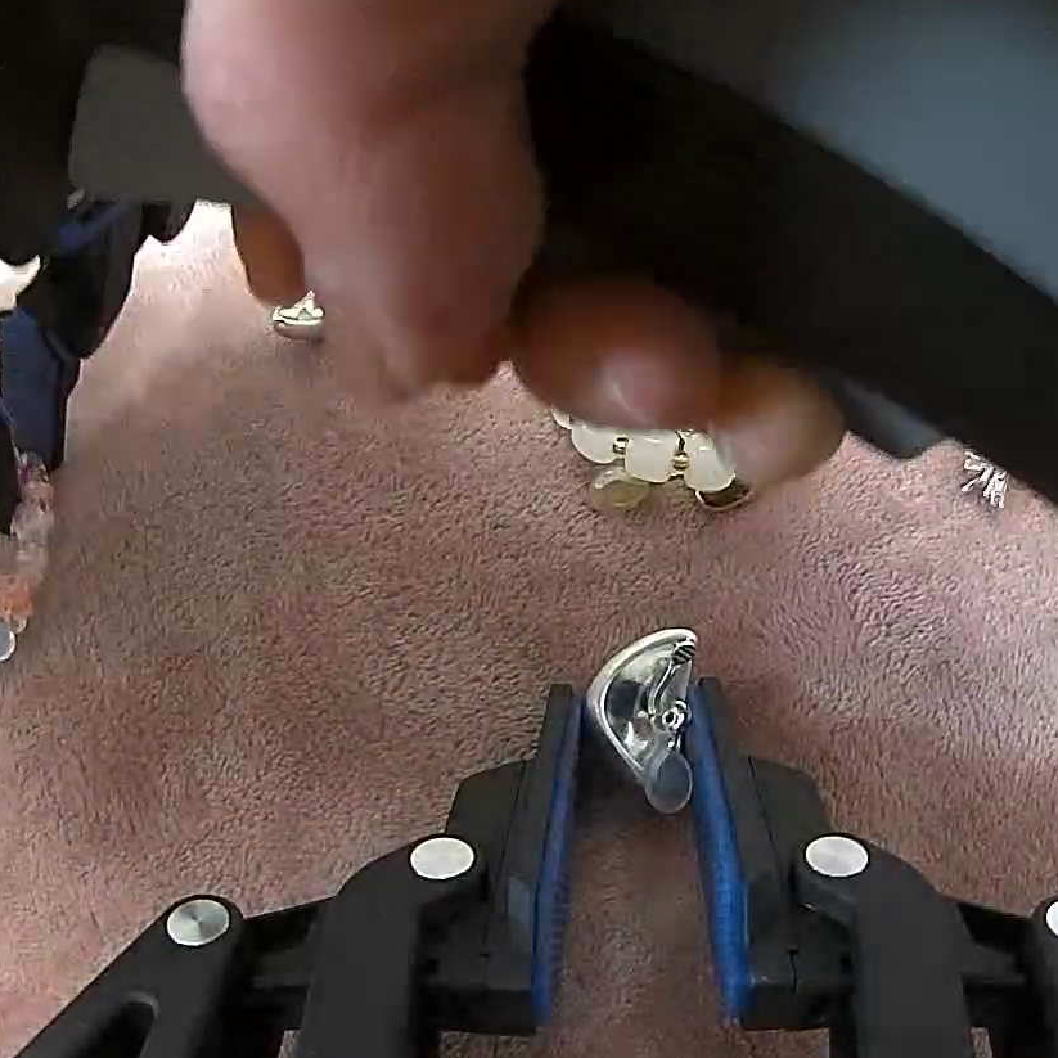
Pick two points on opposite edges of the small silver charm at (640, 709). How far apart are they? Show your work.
True size ≈ 2.1 cm
Opposite edges: (637, 785), (643, 637)
Size in pixels = √((643 - 637)² + (785 - 637)²) = 148 px
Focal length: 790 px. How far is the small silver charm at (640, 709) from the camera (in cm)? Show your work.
Depth = focal length · true size / size in pixels = 790 · 2.1 / 148 = 11.2 cm
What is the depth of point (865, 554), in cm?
13.3
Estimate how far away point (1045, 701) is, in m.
0.12
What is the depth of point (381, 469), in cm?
13.7
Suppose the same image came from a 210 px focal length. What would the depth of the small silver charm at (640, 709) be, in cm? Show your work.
Depth = focal length · true size / size in pixels = 210 · 2.1 / 148 = 3.0 cm
